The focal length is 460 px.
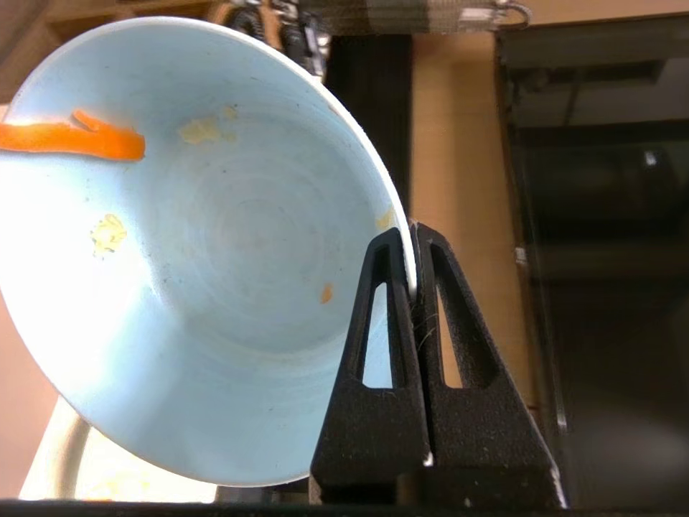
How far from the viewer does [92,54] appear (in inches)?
4.83

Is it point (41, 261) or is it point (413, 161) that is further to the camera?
point (413, 161)

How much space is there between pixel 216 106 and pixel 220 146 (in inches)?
0.65

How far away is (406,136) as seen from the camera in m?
0.824

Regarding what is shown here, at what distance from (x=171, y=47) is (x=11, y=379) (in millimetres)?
351

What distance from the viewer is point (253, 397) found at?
161mm

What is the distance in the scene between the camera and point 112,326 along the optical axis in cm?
16.1

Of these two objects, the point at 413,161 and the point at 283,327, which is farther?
the point at 413,161

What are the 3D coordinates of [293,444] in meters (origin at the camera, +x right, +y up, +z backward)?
(-0.015, -0.057, -0.143)

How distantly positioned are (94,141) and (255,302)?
0.240 feet

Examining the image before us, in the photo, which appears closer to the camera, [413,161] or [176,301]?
[176,301]

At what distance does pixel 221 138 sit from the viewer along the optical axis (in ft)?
0.508

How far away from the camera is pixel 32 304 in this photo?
0.481 feet

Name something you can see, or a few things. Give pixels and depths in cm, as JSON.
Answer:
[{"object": "dish", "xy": [195, 288], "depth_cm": 17.6}]

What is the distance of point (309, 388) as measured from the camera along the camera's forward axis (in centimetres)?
15.8

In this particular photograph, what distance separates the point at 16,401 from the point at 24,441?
3.5 cm

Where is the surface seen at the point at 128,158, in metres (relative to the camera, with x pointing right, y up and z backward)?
(-0.070, 0.032, -0.155)

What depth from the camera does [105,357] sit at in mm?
155
